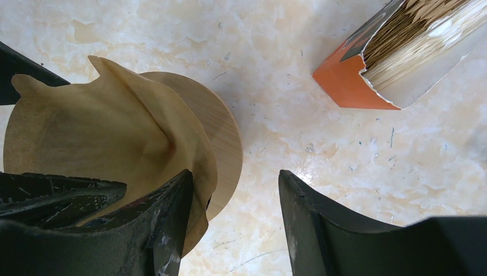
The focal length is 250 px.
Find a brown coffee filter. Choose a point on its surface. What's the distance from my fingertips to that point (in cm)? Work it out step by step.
Where the fingertips would meet: at (237, 174), depth ≈ 14.9 cm
Brown coffee filter: at (112, 129), depth ≈ 13.8 cm
Ahead = object depth - fingertip depth = 13.8 - 14.9 = -1.1 cm
Right of the fingertips ≈ -6.9 cm
Down from the fingertips ≈ -2.6 cm
Distance = √(ahead² + right² + down²) = √((-1.1)² + (-6.9)² + (-2.6)²) = 7.5 cm
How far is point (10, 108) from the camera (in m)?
0.336
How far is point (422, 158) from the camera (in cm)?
30.6
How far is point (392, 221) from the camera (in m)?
0.317
